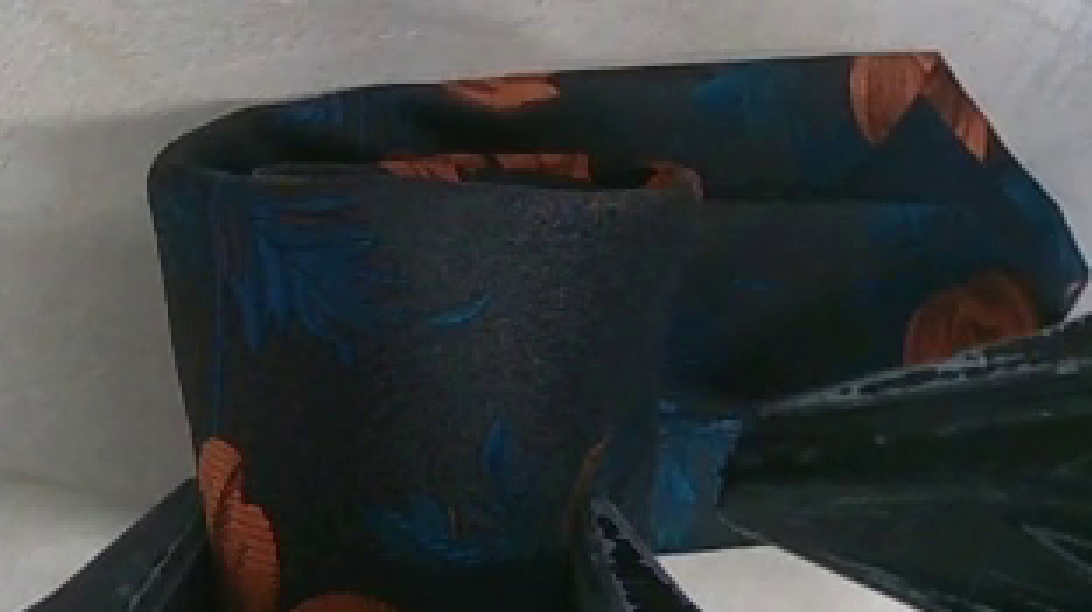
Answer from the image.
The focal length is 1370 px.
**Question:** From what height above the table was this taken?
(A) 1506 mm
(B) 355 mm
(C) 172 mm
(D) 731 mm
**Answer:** C

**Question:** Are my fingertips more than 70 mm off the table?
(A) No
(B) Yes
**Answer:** A

